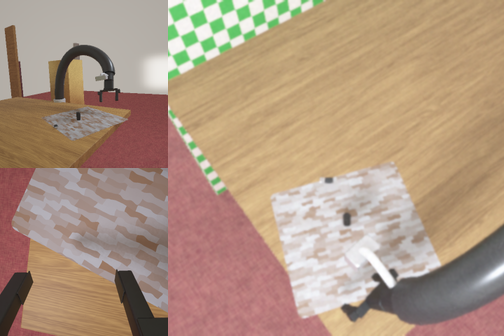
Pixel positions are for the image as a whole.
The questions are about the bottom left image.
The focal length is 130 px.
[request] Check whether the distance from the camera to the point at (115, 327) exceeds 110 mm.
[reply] yes
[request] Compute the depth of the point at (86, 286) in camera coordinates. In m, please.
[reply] The camera is 0.176 m from the point at (86, 286).
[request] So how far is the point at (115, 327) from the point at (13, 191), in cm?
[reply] The distance is about 106.0 cm.
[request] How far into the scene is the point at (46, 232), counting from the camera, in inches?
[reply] Estimated at 7.2 in.
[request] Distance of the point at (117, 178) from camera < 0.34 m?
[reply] yes
